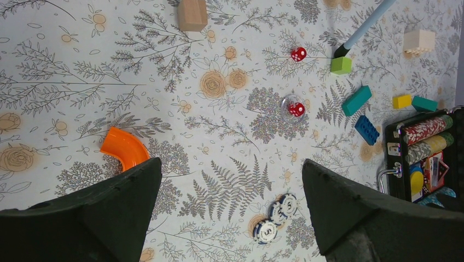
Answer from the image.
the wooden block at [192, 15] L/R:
Left
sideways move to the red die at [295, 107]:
4.1 in to the right
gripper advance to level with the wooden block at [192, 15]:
8.5 in
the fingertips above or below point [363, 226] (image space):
Above
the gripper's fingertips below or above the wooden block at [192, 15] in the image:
Below
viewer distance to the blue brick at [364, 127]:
18.6 in
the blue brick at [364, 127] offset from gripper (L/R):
10.5 in to the right
